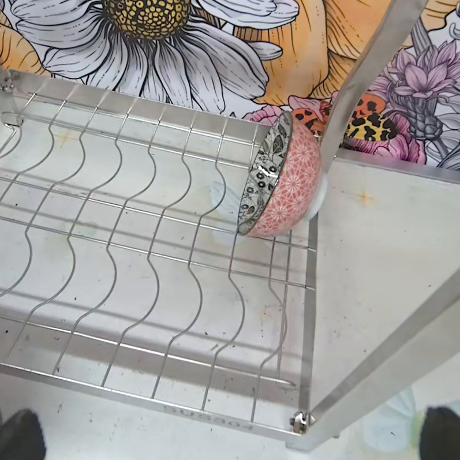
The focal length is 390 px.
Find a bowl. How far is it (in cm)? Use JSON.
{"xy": [279, 194], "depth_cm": 31.6}
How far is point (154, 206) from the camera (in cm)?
43.4
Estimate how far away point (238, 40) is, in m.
0.457
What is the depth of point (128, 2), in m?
0.442
